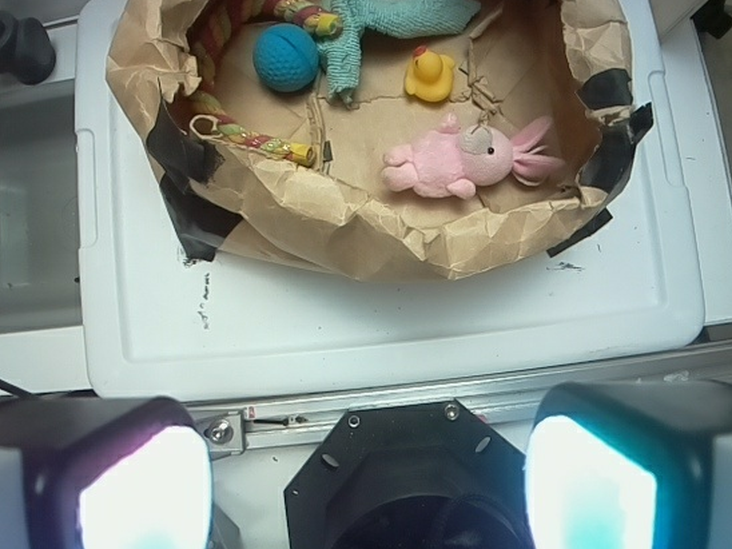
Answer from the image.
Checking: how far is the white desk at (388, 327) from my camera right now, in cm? The depth is 28.6 cm.
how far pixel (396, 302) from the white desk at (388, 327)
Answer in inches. Roughly 0.7 in in a straight line.
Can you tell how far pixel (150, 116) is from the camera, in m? About 0.186 m.
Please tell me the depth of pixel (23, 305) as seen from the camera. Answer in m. About 0.288 m from the camera.
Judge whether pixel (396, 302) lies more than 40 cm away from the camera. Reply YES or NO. NO.
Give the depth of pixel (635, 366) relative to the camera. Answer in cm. Roughly 28.8 cm.
